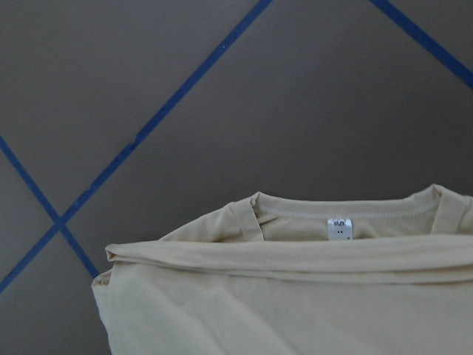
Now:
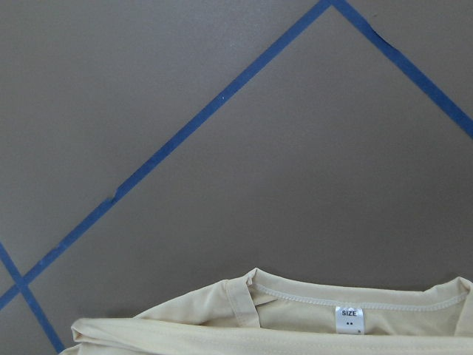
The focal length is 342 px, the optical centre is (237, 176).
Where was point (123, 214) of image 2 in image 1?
[142, 156]
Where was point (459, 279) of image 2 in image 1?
[433, 186]
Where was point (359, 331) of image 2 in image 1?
[348, 238]
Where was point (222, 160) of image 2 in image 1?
[226, 103]
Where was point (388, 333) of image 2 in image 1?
[373, 236]
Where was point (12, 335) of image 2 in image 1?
[55, 266]
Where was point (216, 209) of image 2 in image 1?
[223, 145]
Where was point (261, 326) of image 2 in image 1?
[264, 239]
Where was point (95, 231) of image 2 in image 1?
[120, 172]
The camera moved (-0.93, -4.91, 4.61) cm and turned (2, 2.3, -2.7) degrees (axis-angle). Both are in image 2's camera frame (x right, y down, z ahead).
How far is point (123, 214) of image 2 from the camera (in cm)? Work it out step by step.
In image 1: (142, 156)
Lens distortion: small
Without the rotation = (142, 156) rotated by (-2, -2.3, 2.7) degrees = (128, 163)
Parallax in y = 163 - 214 = -51 px
Pixels from centre = 163 - 176 = -13 px
Depth = (focal length × move down - pixels from centre × move ahead) / parallax = (342 × (-4.91) - (-13) × 4.61) / (-51) = (-1679.22 - (-59.93)) / (-51) = -1619.29 / (-51) = 31.8 cm
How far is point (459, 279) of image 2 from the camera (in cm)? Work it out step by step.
In image 1: (433, 186)
Lens distortion: small
Without the rotation = (433, 186) rotated by (-2, -2.3, 2.7) degrees = (415, 206)
Parallax in y = 206 - 279 = -73 px
Pixels from centre = 206 - 176 = 30 px
Depth = (focal length × move down - pixels from centre × move ahead) / parallax = (342 × (-4.91) - 30 × 4.61) / (-73) = (-1679.22 - 138.3) / (-73) = -1817.52 / (-73) = 24.9 cm
